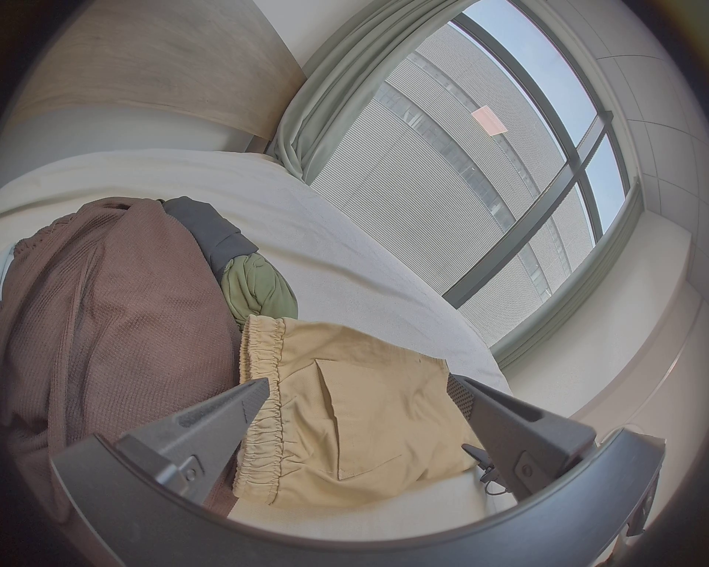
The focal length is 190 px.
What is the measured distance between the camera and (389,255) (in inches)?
42.07

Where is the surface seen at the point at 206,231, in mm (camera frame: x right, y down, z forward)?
(-177, -62, 191)

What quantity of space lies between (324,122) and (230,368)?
108.9cm

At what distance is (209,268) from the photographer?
6.95 inches

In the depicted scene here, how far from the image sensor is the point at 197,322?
0.450ft

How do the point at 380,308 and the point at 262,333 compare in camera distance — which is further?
the point at 380,308

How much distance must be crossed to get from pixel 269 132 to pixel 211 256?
96.2 cm

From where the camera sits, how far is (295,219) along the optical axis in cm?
52.2

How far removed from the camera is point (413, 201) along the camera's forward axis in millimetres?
1118

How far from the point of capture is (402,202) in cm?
112.6

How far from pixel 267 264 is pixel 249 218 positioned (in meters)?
0.179

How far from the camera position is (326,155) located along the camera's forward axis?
92.2cm

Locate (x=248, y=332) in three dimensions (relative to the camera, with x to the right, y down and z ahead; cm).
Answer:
(-8.0, 3.7, 13.1)

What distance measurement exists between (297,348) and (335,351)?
0.211ft

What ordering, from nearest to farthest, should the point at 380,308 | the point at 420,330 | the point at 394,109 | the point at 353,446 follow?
1. the point at 353,446
2. the point at 380,308
3. the point at 420,330
4. the point at 394,109

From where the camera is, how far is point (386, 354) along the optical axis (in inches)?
11.53

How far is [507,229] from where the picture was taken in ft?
3.804

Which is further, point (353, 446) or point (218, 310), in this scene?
point (218, 310)

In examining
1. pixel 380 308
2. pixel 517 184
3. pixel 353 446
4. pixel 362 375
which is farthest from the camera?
pixel 517 184

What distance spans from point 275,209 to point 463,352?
85.6 cm

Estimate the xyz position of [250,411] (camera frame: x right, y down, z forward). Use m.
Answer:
(-0.046, 0.057, 0.069)

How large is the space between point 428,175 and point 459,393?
1260mm
